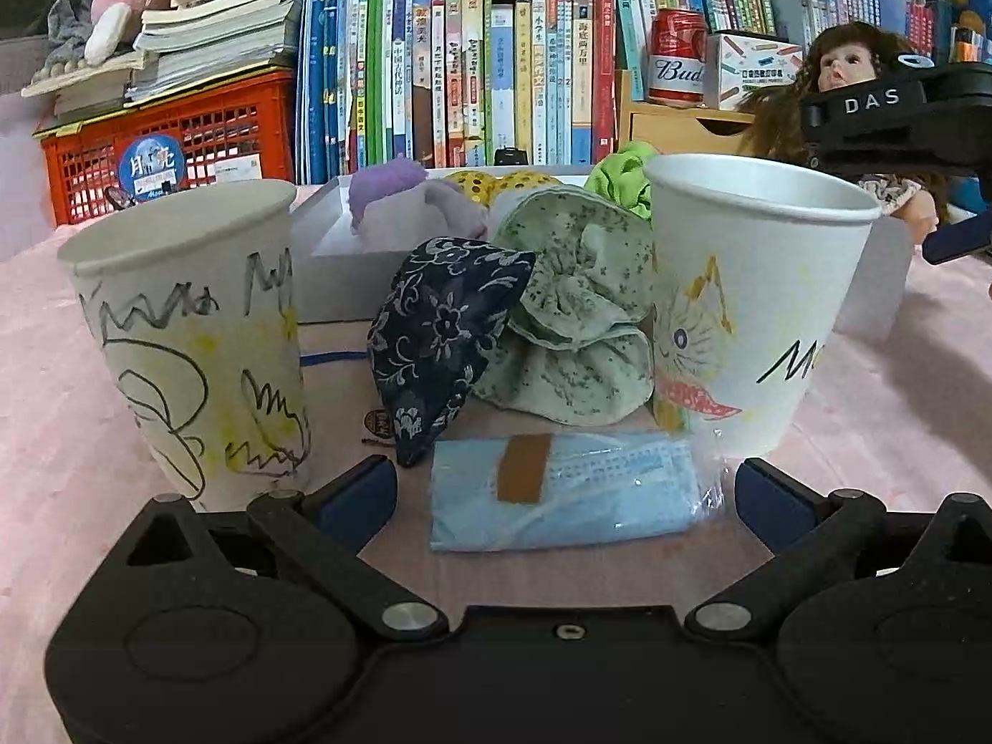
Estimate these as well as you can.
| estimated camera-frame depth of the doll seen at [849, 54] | 43.7 centimeters. |
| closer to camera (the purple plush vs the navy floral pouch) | The navy floral pouch. |
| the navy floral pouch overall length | 6.6 centimeters. |
